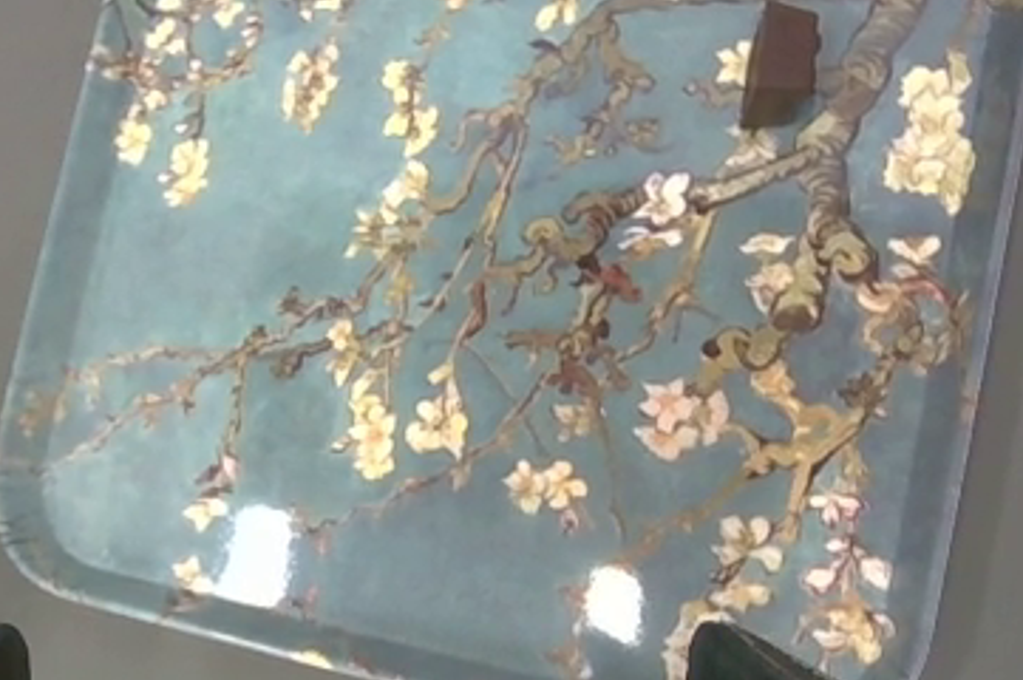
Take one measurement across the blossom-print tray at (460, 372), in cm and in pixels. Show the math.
Physical size ≈ 31.3 cm
Edges: (75, 127), (991, 301)
Apparent size = √((991 - 75)² + (301 - 127)²) = 932 px
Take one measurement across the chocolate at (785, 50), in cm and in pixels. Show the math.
Physical size ≈ 3.3 cm
Edges: (773, 125), (793, 7)
Apparent size = √((793 - 773)² + (125 - 7)²) = 120 px
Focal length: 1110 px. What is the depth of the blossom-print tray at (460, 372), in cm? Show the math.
Distance from the camera = focal length · physical size / apparent size = 1110 · 31.3 / 932 = 37.3 cm
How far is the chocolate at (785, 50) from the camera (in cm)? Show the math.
Distance from the camera = focal length · physical size / apparent size = 1110 · 3.3 / 120 = 30.5 cm
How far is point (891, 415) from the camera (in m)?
0.304
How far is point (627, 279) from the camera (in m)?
0.335
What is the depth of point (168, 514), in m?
0.385
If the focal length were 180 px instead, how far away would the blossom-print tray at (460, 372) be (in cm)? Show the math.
Distance from the camera = focal length · physical size / apparent size = 180 · 31.3 / 932 = 6.0 cm
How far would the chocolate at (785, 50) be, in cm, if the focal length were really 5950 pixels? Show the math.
Distance from the camera = focal length · physical size / apparent size = 5950 · 3.3 / 120 = 163.6 cm
